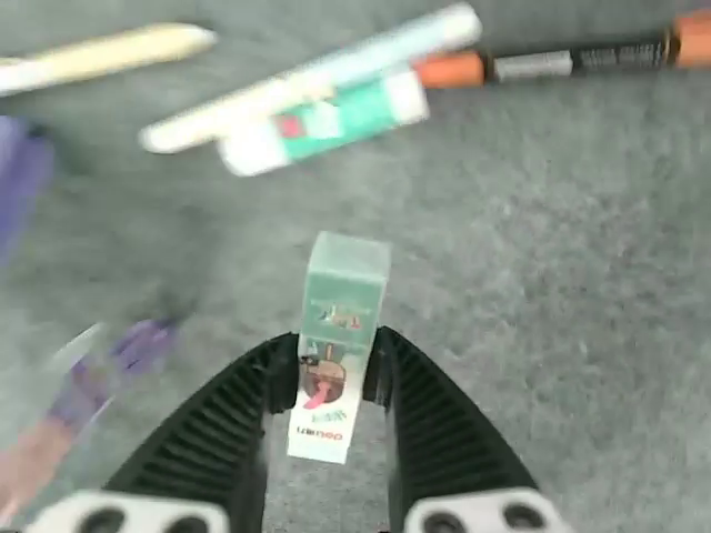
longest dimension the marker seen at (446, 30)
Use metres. ~0.153 metres
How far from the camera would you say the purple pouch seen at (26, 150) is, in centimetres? ~21.4 centimetres
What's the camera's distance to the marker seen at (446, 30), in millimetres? ~197 millimetres
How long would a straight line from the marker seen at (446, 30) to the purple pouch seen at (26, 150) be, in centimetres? ~18.2 centimetres
